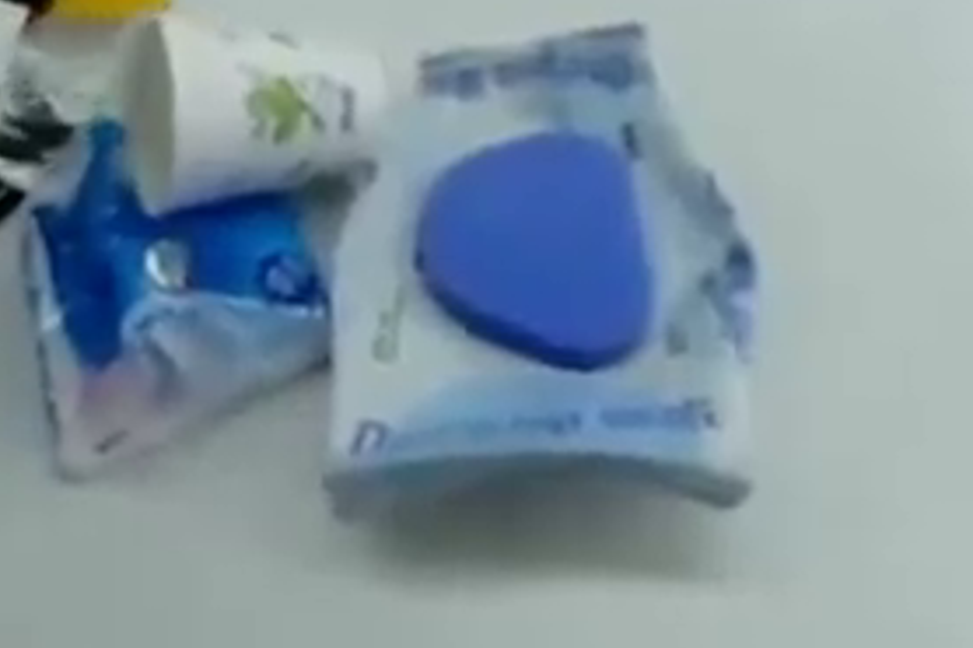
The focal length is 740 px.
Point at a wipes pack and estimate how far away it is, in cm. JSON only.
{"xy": [544, 278], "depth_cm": 21.9}
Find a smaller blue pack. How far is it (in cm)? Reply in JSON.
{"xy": [180, 313], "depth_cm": 20.1}
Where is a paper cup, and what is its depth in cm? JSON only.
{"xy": [225, 110], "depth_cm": 21.9}
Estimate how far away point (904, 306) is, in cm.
21.6
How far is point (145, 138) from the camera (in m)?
0.23
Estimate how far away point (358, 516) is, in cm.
20.0
